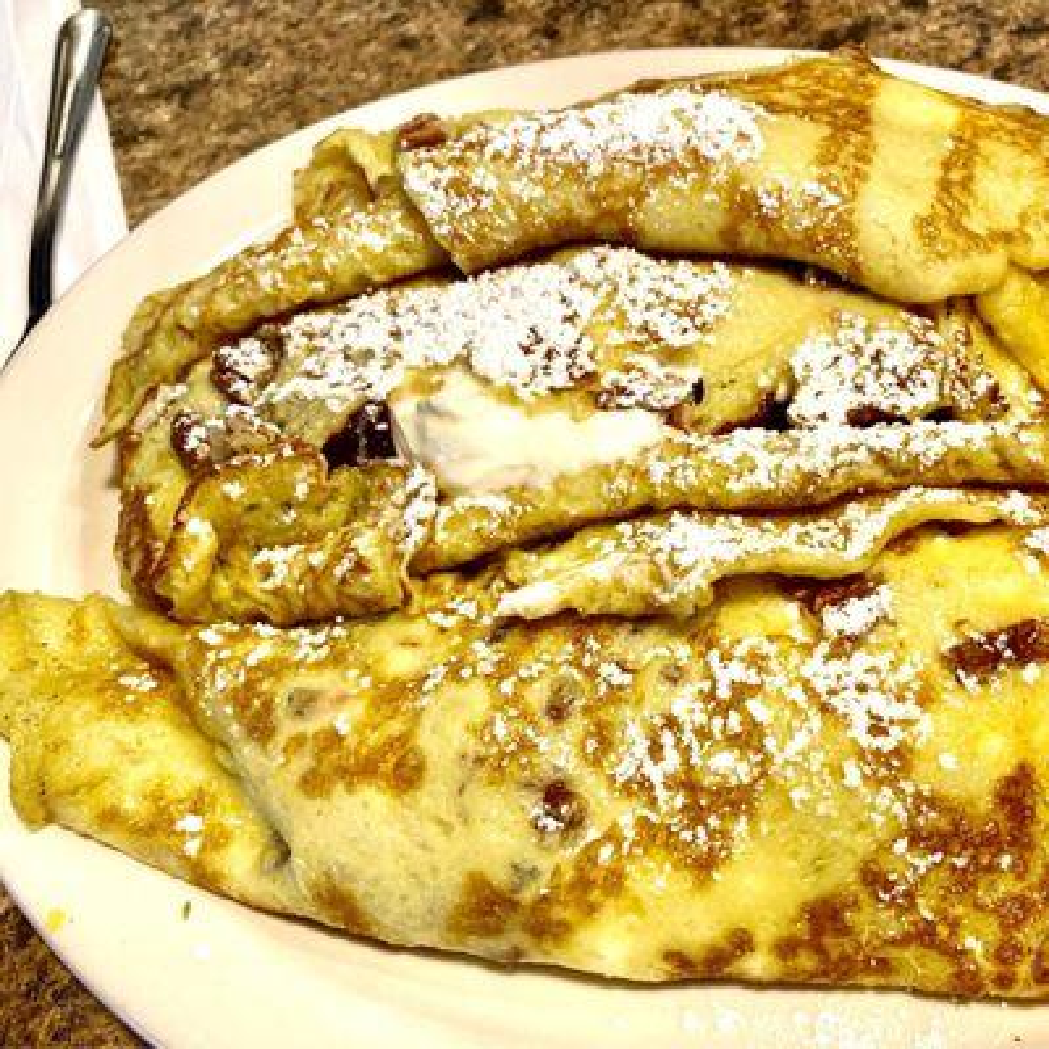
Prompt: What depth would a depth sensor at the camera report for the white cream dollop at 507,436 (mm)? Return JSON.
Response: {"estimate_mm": 324}

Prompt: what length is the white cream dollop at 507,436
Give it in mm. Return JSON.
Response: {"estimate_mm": 39}

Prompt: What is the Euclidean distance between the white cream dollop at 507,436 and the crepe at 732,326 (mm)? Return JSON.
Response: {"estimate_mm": 38}

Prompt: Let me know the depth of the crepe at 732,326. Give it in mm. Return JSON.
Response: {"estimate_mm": 331}

